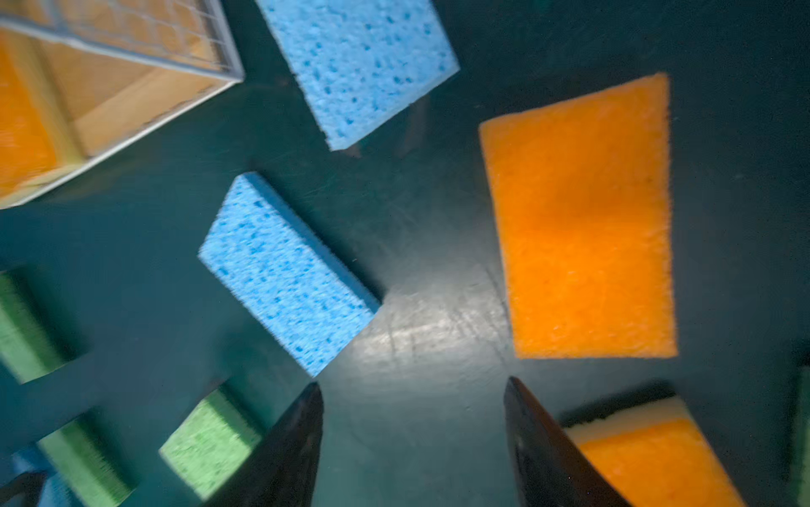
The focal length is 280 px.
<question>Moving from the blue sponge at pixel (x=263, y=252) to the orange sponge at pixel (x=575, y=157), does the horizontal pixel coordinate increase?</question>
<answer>yes</answer>
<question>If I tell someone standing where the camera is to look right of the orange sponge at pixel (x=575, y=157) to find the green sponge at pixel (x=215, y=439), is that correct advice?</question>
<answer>no</answer>
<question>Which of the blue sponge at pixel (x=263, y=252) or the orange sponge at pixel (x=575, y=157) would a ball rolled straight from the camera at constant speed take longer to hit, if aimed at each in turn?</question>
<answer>the blue sponge</answer>
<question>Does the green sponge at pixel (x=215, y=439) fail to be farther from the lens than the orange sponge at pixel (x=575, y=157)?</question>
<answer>no</answer>
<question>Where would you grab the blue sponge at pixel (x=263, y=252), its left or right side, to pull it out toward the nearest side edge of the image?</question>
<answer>left</answer>
